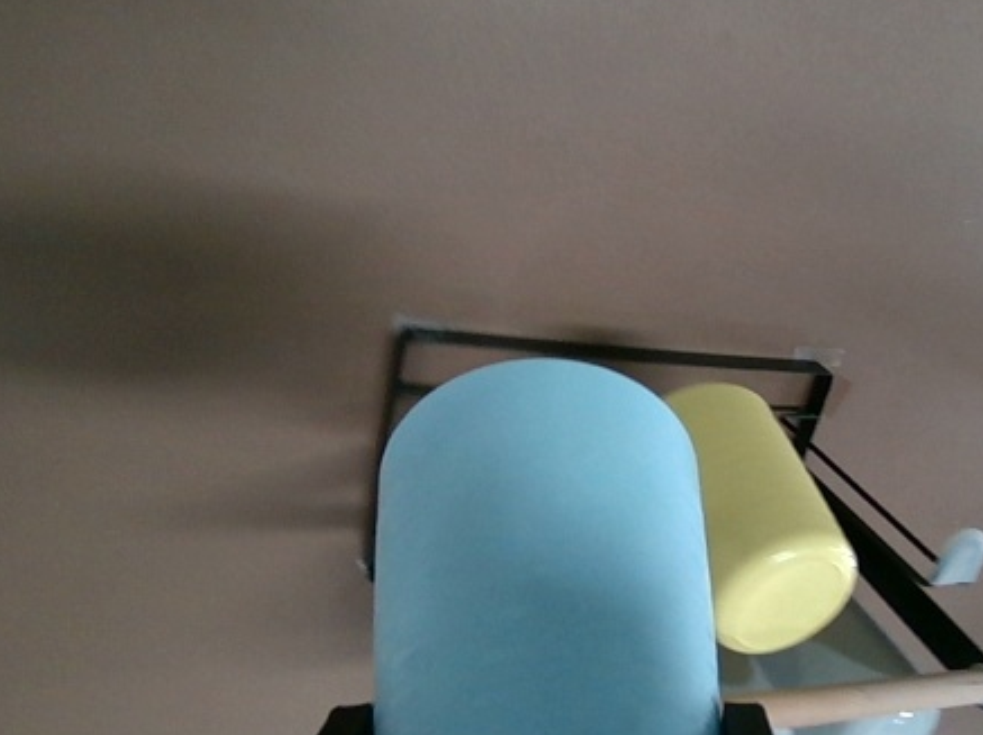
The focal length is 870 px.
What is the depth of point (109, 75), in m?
0.29
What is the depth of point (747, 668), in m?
0.33
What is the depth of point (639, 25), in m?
0.35
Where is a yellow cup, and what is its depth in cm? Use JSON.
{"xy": [781, 558], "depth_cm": 28.3}
